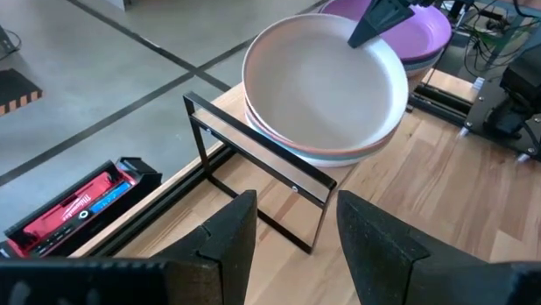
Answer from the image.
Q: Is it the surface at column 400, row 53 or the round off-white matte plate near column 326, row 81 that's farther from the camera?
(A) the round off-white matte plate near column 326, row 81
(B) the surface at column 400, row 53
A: B
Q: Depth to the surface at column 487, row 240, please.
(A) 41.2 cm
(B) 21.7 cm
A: A
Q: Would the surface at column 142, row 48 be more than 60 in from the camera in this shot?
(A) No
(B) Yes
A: B
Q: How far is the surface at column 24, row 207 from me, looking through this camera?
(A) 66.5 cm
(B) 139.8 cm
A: B
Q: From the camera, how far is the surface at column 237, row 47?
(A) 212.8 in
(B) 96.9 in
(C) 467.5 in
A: B
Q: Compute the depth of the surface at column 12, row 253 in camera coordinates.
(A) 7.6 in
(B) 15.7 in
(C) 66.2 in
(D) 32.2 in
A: D
